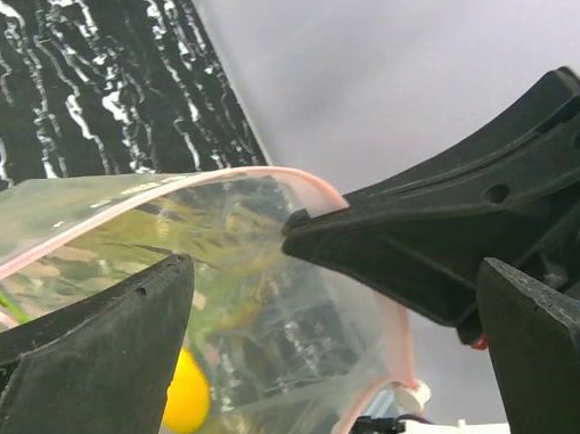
What is the depth gap between the gripper fingertips and the yellow fruit, along the approach direction only in centimetres? A rough figure will do. Spell it out. -> two centimetres
What's the left-right separation from the fingertips to the yellow fruit in centimetres? A rough figure will do. Spell it out. -> left by nine centimetres
